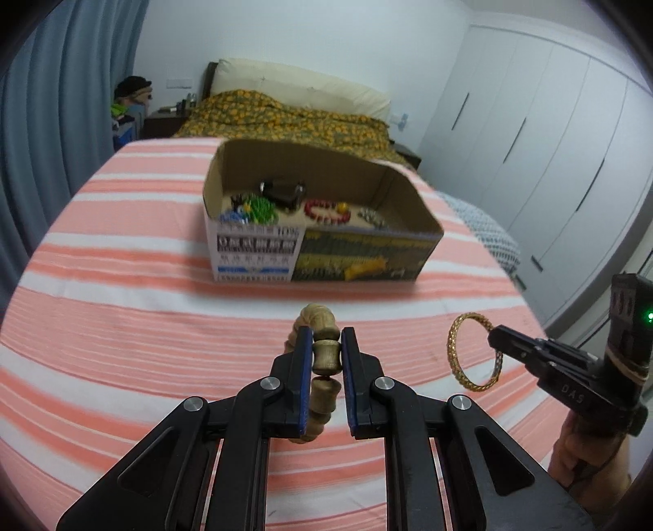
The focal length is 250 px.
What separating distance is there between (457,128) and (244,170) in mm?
2595

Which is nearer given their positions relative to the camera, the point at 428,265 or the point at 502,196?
the point at 428,265

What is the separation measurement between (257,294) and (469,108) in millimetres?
2736

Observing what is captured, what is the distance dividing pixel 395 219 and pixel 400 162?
1.699 meters

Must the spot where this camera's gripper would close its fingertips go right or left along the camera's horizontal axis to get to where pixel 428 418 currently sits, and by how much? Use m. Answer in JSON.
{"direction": "right", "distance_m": 0.031}

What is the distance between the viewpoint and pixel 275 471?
0.467 ft

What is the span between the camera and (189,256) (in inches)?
10.34

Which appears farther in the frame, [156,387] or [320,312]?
[156,387]

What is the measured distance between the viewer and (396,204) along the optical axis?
407mm

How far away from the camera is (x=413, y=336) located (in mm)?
277

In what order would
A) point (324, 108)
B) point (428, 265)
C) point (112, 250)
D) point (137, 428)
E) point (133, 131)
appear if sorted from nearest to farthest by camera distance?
1. point (137, 428)
2. point (112, 250)
3. point (428, 265)
4. point (133, 131)
5. point (324, 108)

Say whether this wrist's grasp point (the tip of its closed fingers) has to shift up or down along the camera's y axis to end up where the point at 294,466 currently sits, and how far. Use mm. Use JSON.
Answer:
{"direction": "down", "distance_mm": 117}

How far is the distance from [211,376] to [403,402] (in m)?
0.175

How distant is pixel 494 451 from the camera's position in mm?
42

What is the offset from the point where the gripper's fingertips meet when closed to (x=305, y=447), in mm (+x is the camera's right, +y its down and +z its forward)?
(-15, 106, 33)

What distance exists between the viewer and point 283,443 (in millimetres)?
161

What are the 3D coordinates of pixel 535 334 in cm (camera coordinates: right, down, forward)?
(40.9, 12.5, 34.8)

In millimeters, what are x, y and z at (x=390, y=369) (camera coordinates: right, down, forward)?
(68, 102, 238)

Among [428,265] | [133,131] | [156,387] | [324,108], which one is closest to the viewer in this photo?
[156,387]

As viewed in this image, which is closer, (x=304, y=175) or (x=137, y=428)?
(x=137, y=428)

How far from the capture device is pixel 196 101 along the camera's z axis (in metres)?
1.711

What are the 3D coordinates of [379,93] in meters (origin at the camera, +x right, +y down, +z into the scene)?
(0.534, -1.723, 1.971)

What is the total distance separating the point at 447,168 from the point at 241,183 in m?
2.505

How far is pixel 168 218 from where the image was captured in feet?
0.966

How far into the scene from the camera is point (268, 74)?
1.595m

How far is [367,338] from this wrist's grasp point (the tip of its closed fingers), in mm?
141

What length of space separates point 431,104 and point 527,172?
1447 millimetres
